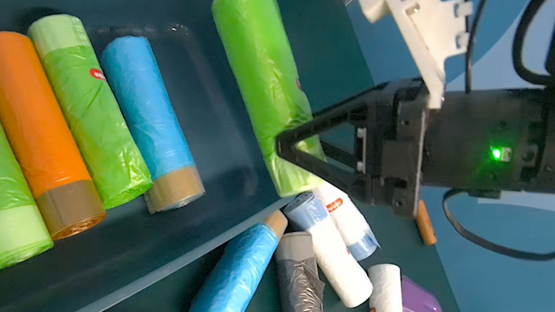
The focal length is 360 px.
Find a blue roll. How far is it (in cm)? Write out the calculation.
Position in the image: (219, 305)
Opposite edges: (217, 265), (257, 285)
Size in pixels = sqrt((257 - 217)^2 + (285 - 265)^2) = 45 px
Real size: about 4.3 cm
Distance = focal length * real size / size in pixels = 360 * 4.3 / 45 = 34.4 cm
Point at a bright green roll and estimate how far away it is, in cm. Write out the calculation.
Position in the image: (113, 159)
Opposite edges: (65, 118), (114, 96)
Size in pixels = sqrt((114 - 65)^2 + (118 - 96)^2) = 54 px
Real size: about 4.1 cm
Distance = focal length * real size / size in pixels = 360 * 4.1 / 54 = 27.3 cm
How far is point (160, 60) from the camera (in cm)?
38.8
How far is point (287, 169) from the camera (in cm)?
25.9
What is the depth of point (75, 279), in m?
0.29
